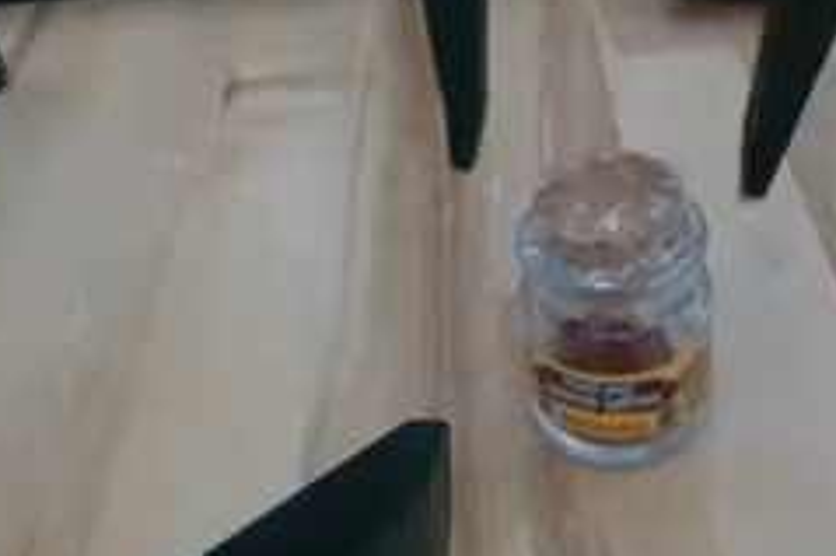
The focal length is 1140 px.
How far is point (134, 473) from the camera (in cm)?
26.1
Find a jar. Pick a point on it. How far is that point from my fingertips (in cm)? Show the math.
Where the fingertips would meet: pixel (679, 481), depth ≈ 11.0 cm
Jar: pixel (617, 291), depth ≈ 22.5 cm
Forward = object depth − fingertip depth = 22.5 − 11.0 = 11.5 cm
Right of the fingertips ≈ -0.2 cm
Down from the fingertips ≈ -1.7 cm
Straight-line distance = √(forward² + right² + down²) = √(11.5² + (-0.2)² + (-1.7)²) = 11.6 cm
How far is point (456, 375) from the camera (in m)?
0.28
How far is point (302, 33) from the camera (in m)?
0.43
